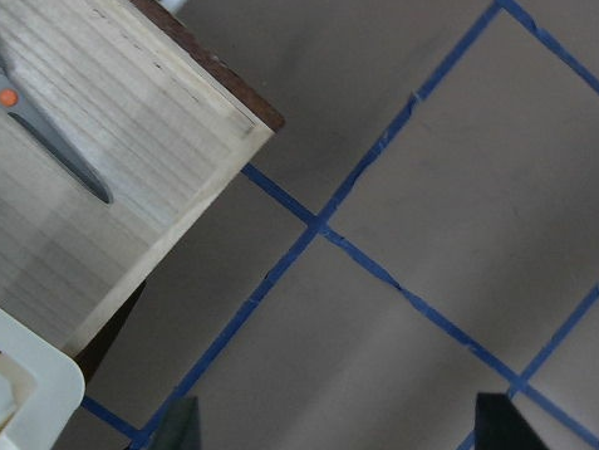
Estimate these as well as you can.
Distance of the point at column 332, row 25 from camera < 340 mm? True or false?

False.

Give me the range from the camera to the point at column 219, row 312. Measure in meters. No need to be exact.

0.49 m.

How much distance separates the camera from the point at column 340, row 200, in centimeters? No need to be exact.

49 cm.

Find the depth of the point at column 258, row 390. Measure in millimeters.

506 mm.

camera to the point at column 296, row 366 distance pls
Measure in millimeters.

506 mm.

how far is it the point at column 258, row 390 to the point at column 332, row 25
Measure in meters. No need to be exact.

0.31 m.

